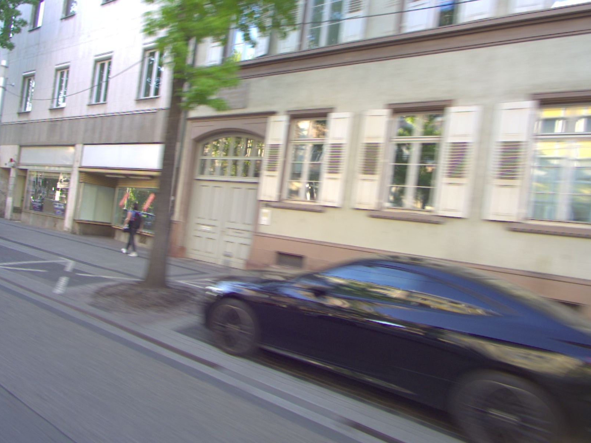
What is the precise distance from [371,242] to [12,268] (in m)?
8.26

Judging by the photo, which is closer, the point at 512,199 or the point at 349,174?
the point at 512,199

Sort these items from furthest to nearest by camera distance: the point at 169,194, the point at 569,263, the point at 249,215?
1. the point at 249,215
2. the point at 569,263
3. the point at 169,194

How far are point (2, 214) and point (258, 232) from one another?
1760 centimetres

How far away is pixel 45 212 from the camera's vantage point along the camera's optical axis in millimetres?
18099

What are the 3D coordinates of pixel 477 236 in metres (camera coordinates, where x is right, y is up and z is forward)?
(3.81, -0.30, 7.85)

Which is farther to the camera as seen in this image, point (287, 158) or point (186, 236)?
point (186, 236)

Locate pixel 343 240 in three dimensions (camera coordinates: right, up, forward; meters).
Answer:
(1.20, -0.46, 9.26)

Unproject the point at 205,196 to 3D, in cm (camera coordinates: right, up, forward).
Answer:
(-302, 80, 1215)

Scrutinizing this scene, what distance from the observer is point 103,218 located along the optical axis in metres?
16.6

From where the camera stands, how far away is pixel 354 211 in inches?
362

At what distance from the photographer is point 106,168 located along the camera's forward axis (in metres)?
14.2

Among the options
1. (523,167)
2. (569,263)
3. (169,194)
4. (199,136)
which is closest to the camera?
(169,194)

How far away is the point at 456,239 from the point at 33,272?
362 inches

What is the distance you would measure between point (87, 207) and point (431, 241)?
47.2ft

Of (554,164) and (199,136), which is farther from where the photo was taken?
(199,136)

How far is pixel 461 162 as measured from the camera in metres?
8.09

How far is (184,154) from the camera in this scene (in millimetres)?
12279

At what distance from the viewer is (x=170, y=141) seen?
6441mm

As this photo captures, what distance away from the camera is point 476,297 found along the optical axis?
3368mm

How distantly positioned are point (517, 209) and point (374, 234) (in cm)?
291

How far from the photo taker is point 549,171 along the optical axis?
26.2ft

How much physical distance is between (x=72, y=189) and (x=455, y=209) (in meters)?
15.1
